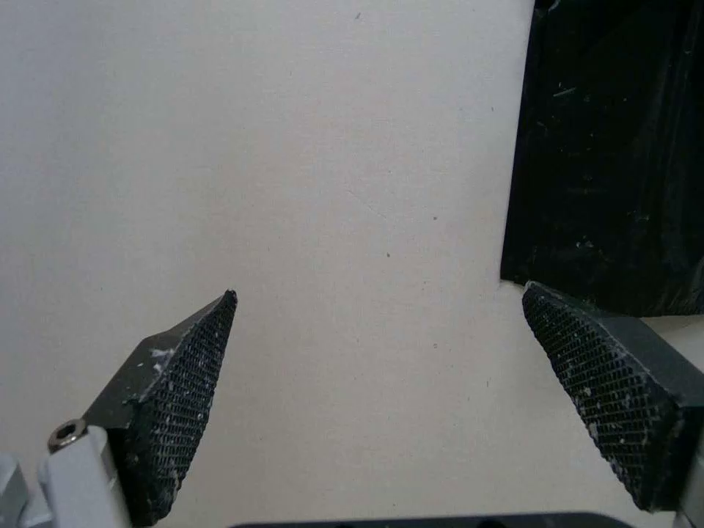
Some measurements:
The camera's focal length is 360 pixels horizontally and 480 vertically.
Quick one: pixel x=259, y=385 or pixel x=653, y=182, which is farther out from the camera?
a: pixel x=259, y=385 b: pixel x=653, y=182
a
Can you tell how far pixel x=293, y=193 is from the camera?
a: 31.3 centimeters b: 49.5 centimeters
b
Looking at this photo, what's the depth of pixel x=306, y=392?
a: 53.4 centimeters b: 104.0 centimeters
a
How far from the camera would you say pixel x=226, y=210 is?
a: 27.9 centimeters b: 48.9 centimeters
b
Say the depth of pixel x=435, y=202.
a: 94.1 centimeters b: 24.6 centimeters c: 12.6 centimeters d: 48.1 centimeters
d
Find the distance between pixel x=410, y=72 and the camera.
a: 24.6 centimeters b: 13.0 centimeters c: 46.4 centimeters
c
